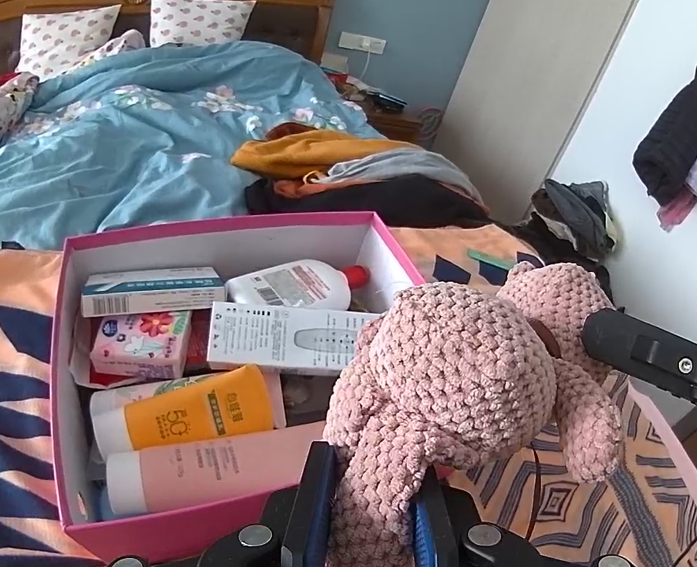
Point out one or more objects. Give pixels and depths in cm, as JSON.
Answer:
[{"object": "white-and-blue carton", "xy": [152, 291], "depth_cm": 30.5}, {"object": "orange sunscreen tube", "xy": [191, 413], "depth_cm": 26.2}, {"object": "pink floral packet", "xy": [140, 345], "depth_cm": 28.9}, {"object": "pale pink bottle", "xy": [204, 475], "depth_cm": 22.8}, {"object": "dusty-pink crocheted plush toy", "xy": [440, 385], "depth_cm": 9.5}, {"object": "open rectangular box", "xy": [149, 534], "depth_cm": 18.4}]

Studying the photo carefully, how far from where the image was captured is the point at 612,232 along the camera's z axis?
4.646 feet

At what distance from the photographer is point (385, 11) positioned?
6.159 ft

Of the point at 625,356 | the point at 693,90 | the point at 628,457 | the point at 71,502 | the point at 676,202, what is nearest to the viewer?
the point at 625,356

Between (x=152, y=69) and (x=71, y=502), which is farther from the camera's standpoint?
(x=152, y=69)

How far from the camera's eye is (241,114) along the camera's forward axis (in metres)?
1.11

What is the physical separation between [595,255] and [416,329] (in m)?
1.67

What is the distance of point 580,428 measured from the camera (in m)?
0.10

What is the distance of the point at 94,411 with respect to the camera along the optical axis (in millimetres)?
259

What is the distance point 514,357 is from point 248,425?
0.751ft

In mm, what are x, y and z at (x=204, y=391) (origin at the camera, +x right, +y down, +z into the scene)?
(-98, 70, 269)

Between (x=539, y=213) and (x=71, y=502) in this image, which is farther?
(x=539, y=213)

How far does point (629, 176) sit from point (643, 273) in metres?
0.39

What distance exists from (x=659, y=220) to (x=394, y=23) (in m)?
1.58

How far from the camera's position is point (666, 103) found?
1.18 m

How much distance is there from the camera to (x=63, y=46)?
1.23 metres

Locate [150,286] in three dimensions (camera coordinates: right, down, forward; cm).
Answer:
(-15.4, -0.1, 31.0)

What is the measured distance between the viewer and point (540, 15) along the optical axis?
1638 mm
